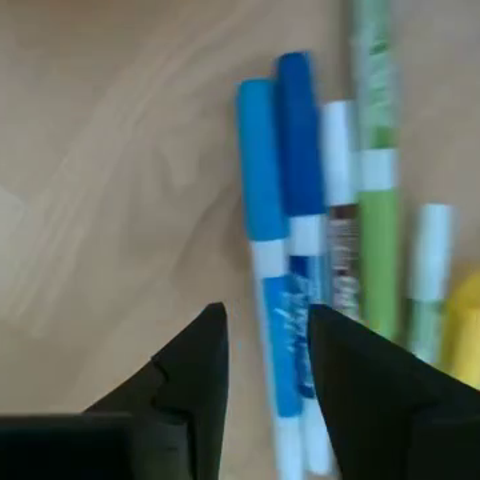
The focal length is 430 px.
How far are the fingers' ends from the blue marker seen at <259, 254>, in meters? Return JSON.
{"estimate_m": 0.038}
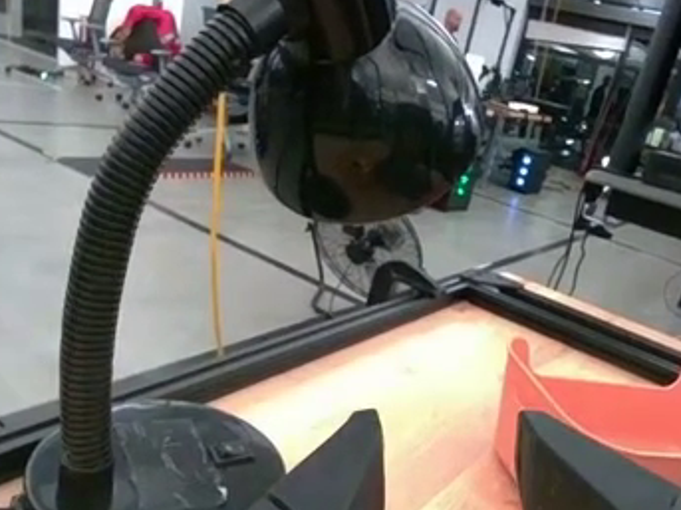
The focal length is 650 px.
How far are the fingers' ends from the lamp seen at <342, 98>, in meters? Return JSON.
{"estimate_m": 0.233}
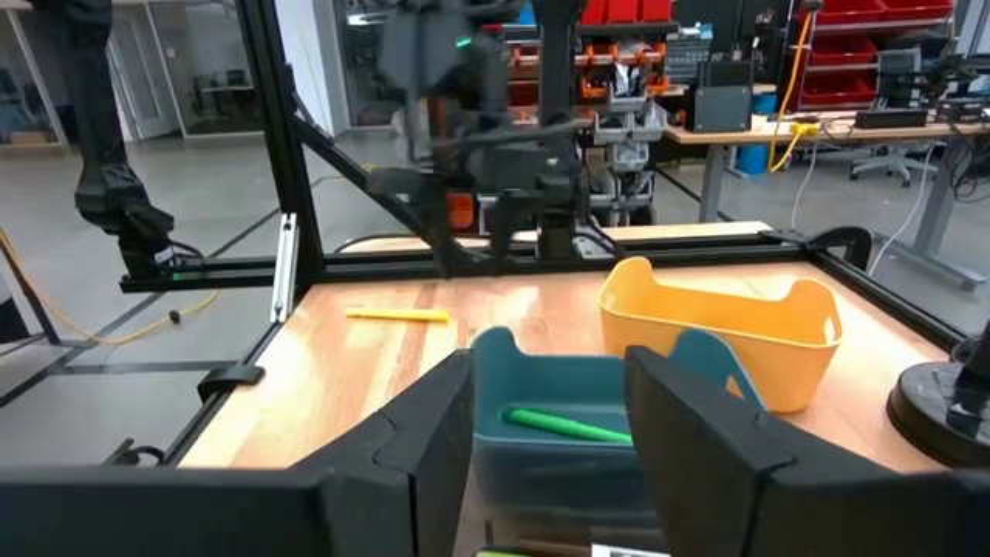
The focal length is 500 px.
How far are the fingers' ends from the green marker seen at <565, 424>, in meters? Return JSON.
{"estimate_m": 0.328}
